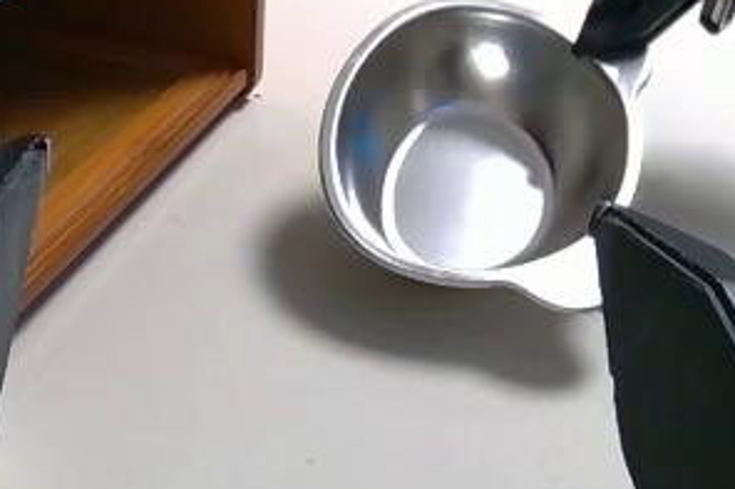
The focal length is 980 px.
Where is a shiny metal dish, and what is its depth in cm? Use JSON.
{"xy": [477, 142], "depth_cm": 40.8}
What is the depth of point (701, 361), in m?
0.084
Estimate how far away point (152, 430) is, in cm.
30.7
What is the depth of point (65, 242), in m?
0.358
